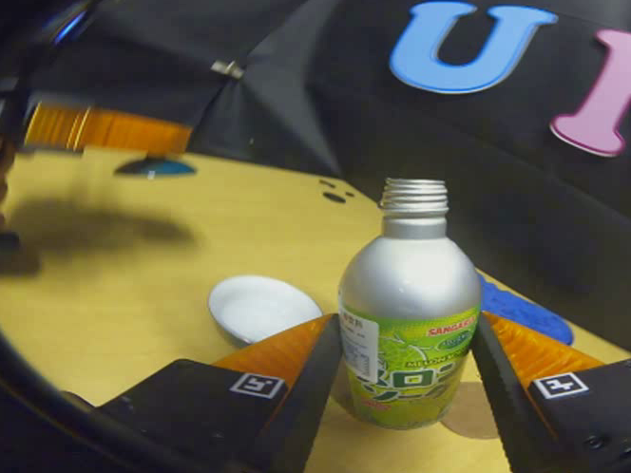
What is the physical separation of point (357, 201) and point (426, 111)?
0.255m

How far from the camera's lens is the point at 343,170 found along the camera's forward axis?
68.3cm

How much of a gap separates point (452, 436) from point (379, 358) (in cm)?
16.8

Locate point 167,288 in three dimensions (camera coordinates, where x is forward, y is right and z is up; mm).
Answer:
(270, -150, -59)

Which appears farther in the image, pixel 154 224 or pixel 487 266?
pixel 487 266

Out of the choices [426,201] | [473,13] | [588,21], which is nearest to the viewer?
[426,201]

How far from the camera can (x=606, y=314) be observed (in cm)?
31.0

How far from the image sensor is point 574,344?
332 mm

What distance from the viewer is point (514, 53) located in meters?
0.318

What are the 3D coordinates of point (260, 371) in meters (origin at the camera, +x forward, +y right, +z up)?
(0.105, -0.025, -0.058)

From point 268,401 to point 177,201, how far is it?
0.434 m

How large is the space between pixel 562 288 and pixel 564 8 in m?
0.561

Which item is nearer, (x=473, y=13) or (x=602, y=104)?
(x=602, y=104)

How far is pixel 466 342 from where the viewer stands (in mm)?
119

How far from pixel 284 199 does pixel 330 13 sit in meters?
0.429

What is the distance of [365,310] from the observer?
0.392 feet

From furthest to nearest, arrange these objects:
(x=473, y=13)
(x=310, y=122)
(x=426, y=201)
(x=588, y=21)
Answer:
(x=310, y=122)
(x=473, y=13)
(x=588, y=21)
(x=426, y=201)

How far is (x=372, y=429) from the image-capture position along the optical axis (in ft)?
0.607

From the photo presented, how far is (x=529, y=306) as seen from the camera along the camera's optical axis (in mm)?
400

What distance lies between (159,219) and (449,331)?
0.395 m

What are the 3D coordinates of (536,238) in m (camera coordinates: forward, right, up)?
(0.391, 0.351, -0.012)

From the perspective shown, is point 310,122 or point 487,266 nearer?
point 487,266

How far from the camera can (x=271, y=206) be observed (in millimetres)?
508
